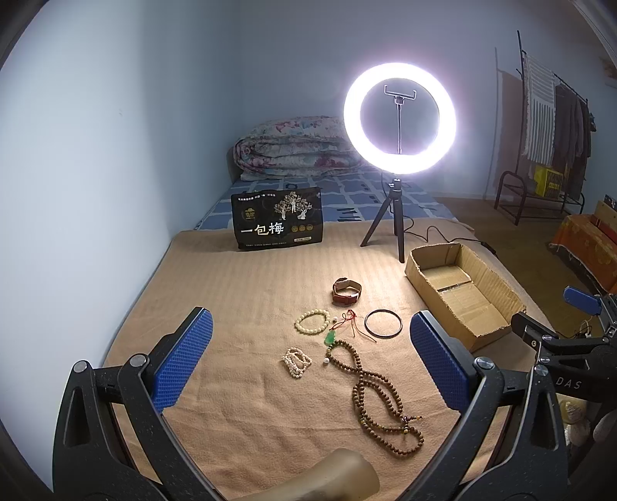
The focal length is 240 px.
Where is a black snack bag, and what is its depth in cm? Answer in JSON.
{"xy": [268, 218], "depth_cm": 60.3}
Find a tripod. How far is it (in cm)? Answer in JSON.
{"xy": [395, 194], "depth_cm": 54.1}
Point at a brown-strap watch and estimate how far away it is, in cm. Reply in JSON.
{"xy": [341, 284], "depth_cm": 48.1}
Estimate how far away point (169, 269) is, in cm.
54.8
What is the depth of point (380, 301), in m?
0.45
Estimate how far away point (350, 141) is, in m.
0.48
